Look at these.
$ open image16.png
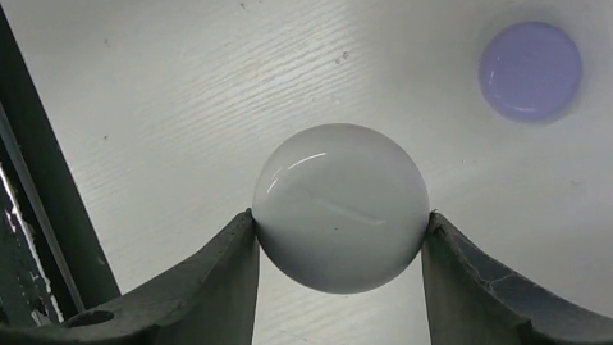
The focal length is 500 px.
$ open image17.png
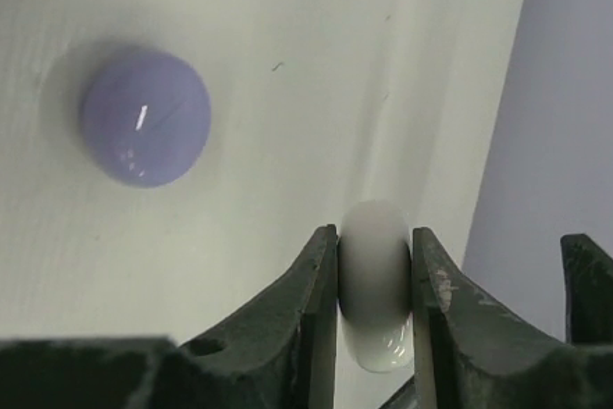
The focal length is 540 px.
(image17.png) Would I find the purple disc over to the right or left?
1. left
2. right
1

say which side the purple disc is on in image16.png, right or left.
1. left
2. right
2

